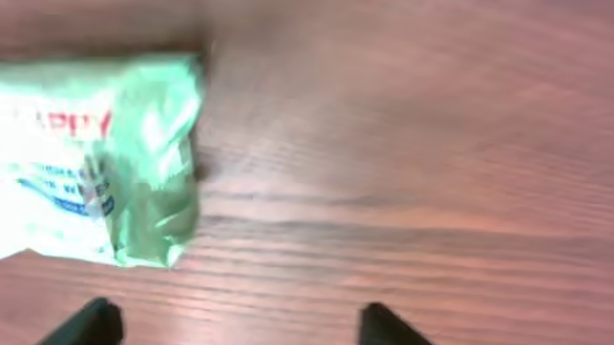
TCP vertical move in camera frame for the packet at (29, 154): Up
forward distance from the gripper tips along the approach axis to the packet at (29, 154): 0.046 meters
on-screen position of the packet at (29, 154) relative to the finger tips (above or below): Above
